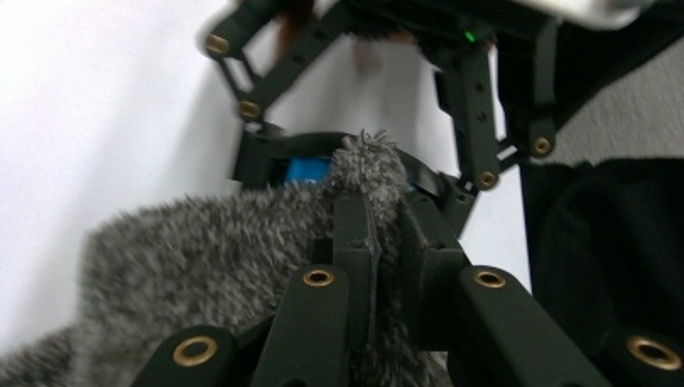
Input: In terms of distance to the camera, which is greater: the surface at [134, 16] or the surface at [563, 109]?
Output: My answer is the surface at [563, 109].
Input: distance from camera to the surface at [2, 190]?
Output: The depth is 14.1 centimetres.
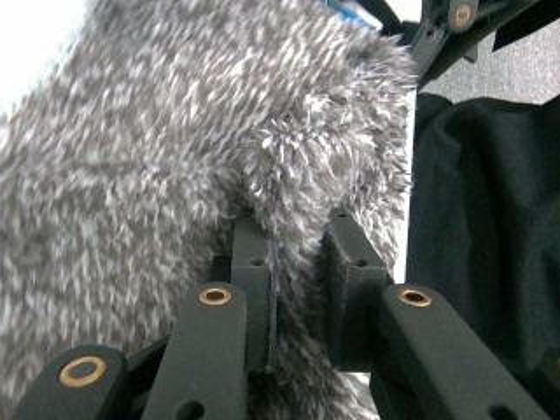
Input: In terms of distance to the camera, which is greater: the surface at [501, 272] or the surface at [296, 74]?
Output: My answer is the surface at [501, 272].
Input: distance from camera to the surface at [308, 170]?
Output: The depth is 8.7 centimetres.
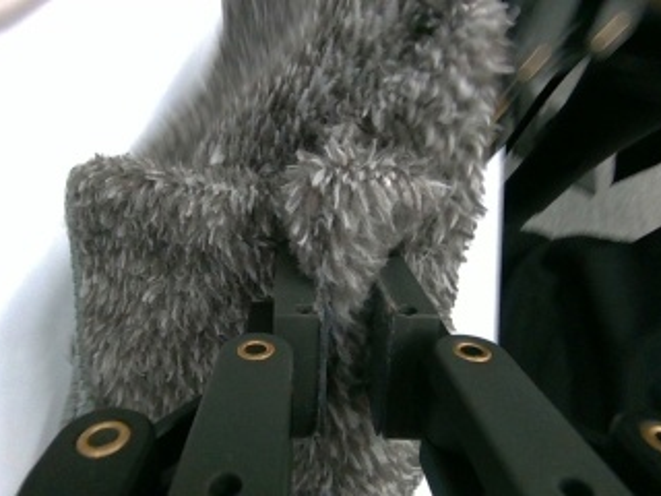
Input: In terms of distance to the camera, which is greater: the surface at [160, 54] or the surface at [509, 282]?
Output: My answer is the surface at [509, 282].
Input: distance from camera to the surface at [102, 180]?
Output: The depth is 10.6 centimetres.
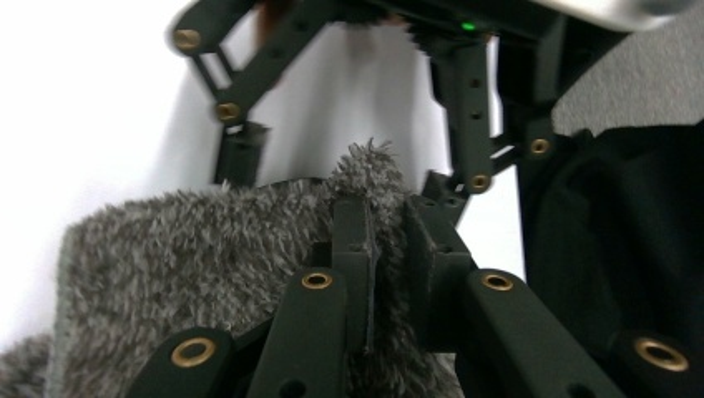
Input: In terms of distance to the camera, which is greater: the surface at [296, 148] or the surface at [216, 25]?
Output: My answer is the surface at [296, 148].
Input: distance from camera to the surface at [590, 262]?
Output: The depth is 25.1 centimetres.
